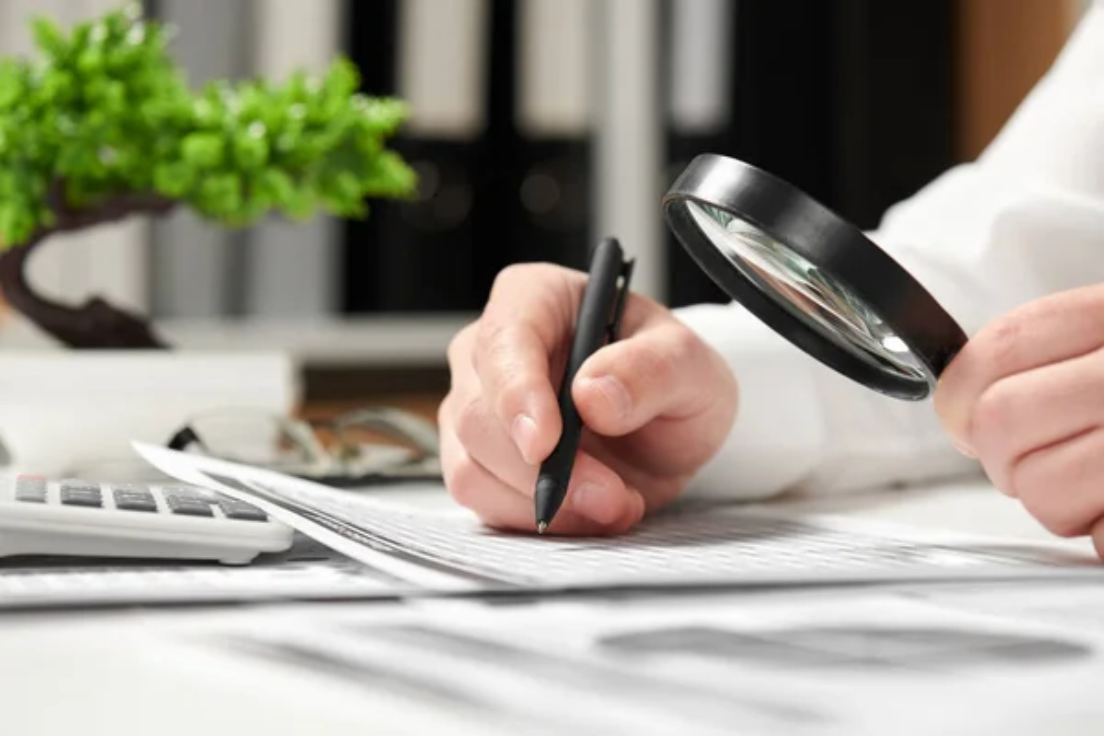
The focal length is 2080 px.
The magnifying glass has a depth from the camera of 58 cm.
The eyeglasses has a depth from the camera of 101 cm.
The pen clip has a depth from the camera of 71 cm.
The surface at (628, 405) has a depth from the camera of 65 cm.
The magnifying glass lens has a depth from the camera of 60 cm.
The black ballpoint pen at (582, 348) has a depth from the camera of 68 cm.
